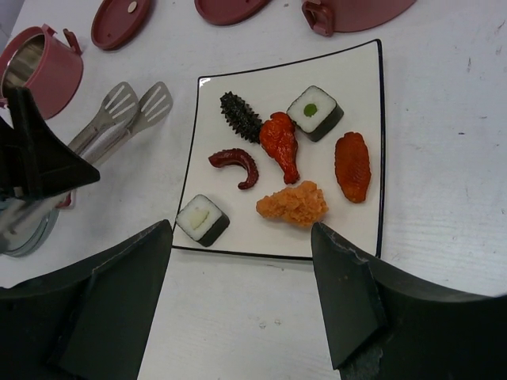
The separation between the fingertips and the plate @ (349,74) measures 254mm.
Distance from the claw tips to the sushi cube @ (201,219) is estimated at 170mm.
For the fingertips to be even with the food @ (299,206), the arm must advance 79mm.
